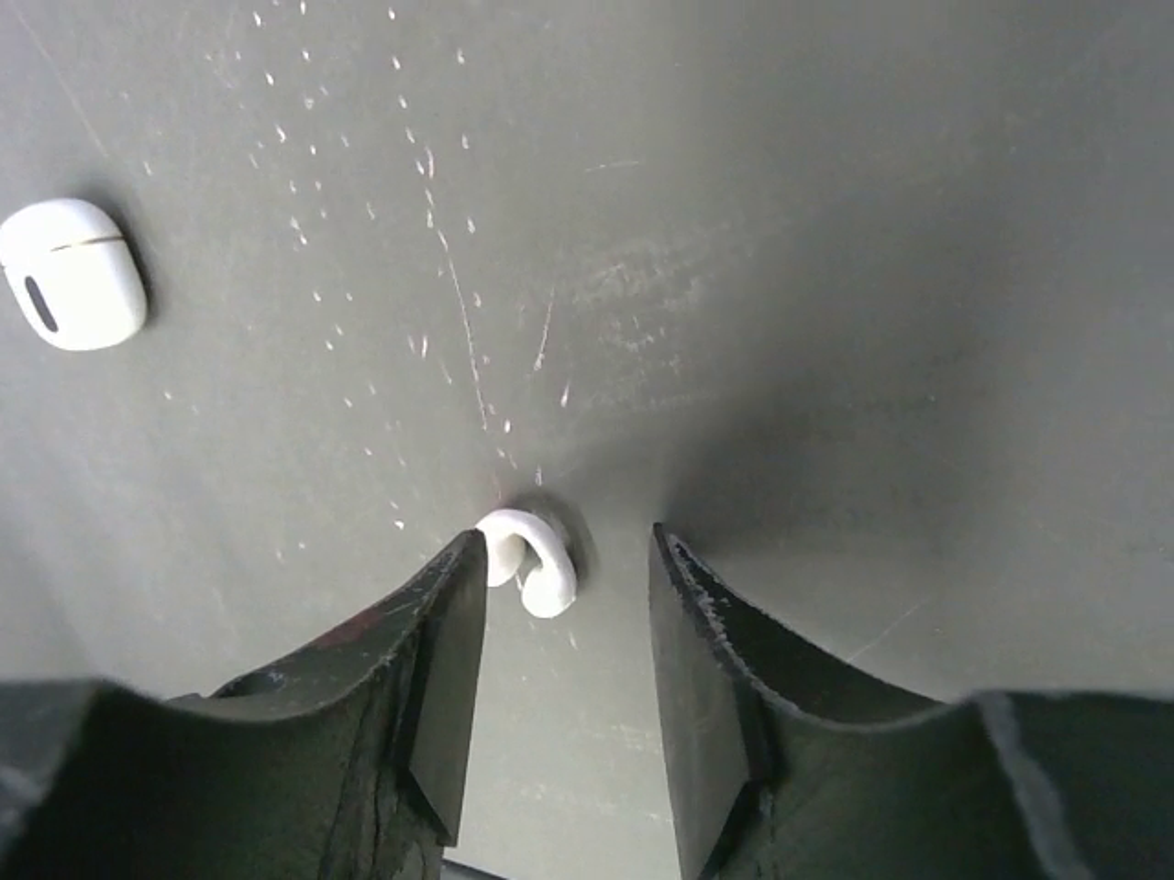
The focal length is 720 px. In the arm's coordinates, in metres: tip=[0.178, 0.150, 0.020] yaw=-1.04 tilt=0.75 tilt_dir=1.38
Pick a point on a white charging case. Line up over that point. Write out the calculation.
White charging case: pixel (66, 261)
Spot straight below the gripper: (600, 520)
Offset right in the picture ≈ -0.171 m
Offset up in the picture ≈ 0.044 m
Picture right, in the arm's axes = (cos(yaw), sin(yaw)) = (cos(-1.04), sin(-1.04)) = (0.506, -0.862)
Picture up, in the arm's axes = (-sin(yaw), cos(yaw)) = (0.862, 0.506)
Move = offset right × picture right + offset up × picture up = -0.171 × (0.506, -0.862) + 0.044 × (0.862, 0.506) = (-0.049, 0.170) m
Target = tip + move = (0.178, 0.150) + (-0.049, 0.170) = (0.129, 0.320) m
Length of the move = √((-0.049)² + 0.170²) = 0.177 m
Lined up already (within 0.02 m)? 0.177 ≥ 0.02, so no
